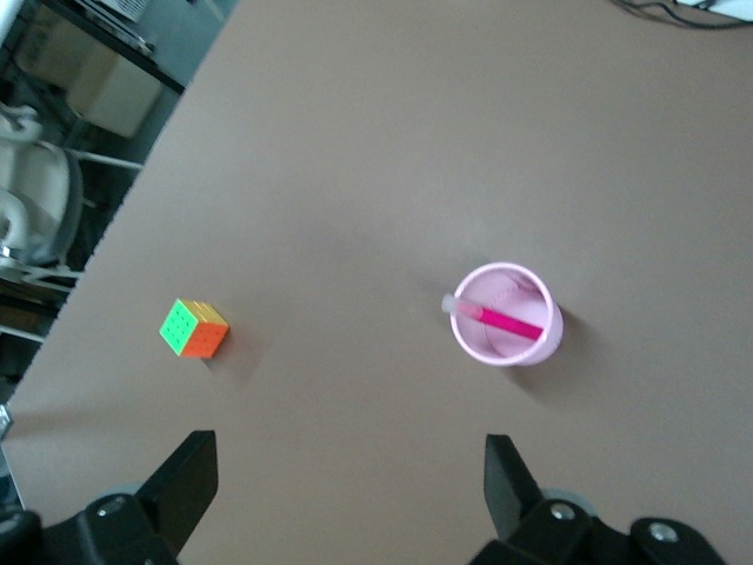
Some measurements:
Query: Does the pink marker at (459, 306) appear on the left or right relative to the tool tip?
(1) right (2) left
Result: 1
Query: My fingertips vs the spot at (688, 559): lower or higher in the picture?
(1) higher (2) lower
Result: 1
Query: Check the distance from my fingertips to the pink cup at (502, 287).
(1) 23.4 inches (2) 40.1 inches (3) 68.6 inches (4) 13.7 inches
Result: 4
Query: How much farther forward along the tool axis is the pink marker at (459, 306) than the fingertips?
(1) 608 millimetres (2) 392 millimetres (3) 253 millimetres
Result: 3
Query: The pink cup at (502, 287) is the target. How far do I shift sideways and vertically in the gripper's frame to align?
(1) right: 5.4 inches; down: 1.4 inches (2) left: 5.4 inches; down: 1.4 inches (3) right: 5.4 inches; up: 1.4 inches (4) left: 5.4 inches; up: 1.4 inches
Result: 3
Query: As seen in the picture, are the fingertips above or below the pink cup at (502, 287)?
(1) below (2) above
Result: 1
